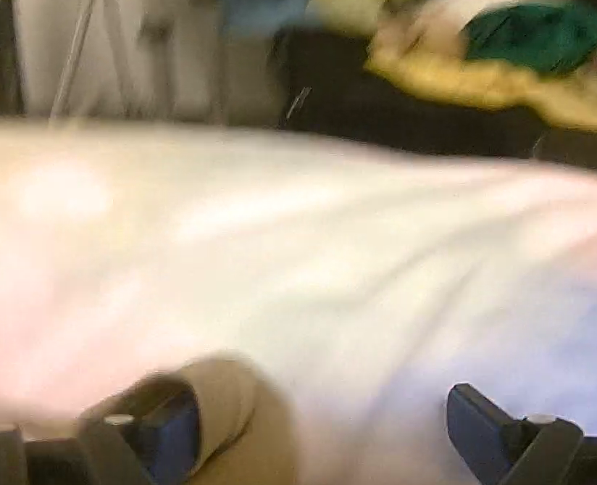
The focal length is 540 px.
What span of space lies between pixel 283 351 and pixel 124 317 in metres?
0.08

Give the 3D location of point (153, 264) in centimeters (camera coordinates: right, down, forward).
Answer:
(-7.3, 1.1, 26.3)

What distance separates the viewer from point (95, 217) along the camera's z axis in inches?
11.37

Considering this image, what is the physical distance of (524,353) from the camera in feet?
0.72

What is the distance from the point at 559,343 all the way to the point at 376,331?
3.37 inches

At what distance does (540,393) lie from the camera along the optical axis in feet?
0.66

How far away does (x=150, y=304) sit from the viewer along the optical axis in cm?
24.3

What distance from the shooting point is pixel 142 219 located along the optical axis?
28.9 centimetres

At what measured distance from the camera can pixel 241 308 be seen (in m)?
0.24

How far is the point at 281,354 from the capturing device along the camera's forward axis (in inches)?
8.75

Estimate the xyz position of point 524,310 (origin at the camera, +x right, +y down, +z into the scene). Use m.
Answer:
(0.107, 0.032, 0.238)

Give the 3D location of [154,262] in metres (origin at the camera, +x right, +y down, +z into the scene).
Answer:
(-0.072, 0.010, 0.264)

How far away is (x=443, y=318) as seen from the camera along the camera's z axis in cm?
23.5

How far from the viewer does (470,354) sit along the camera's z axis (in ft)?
0.72

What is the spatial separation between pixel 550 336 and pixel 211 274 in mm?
163
